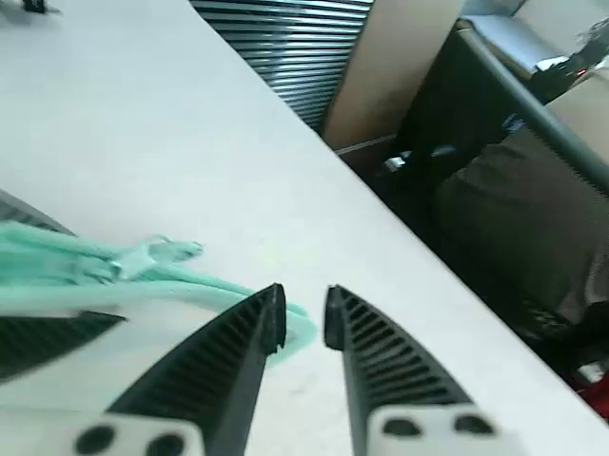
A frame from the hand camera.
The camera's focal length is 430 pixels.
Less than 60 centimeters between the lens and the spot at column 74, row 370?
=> Yes.
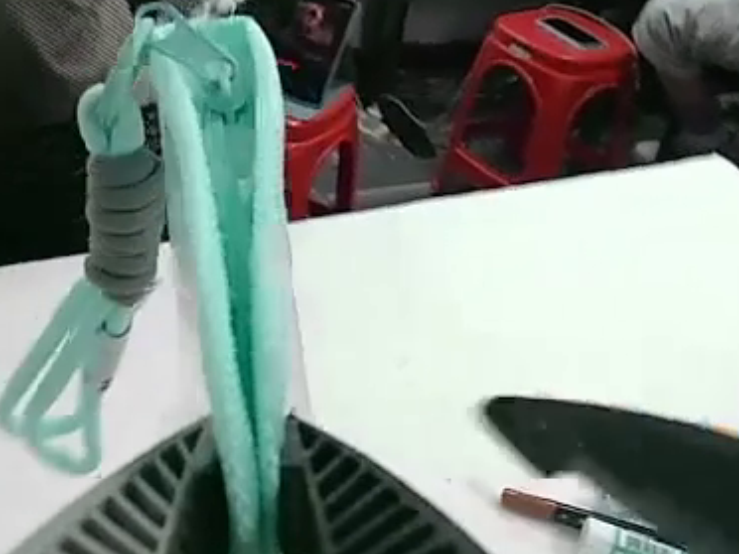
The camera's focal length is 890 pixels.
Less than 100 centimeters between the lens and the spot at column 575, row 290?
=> Yes.
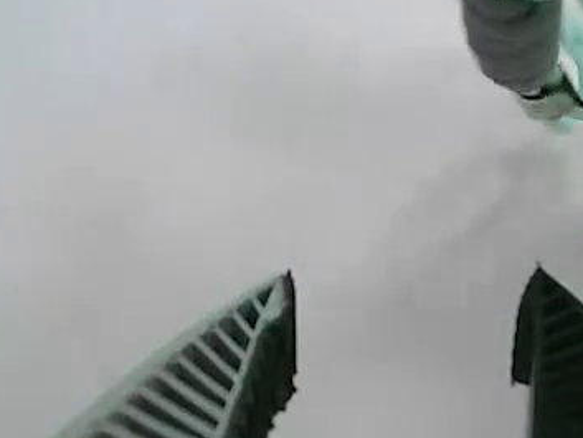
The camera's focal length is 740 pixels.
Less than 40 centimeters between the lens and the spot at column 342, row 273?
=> Yes.
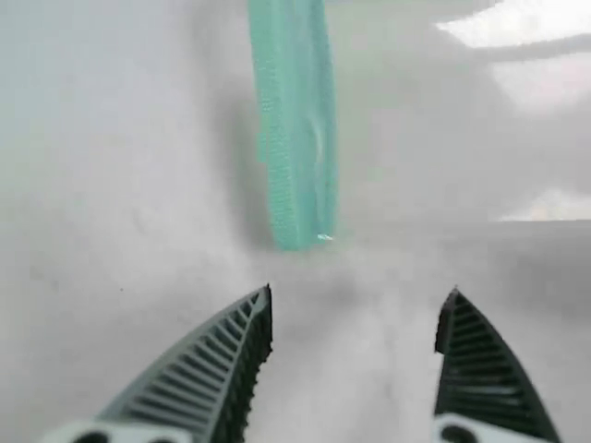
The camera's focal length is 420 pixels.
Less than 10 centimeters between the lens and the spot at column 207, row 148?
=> No.
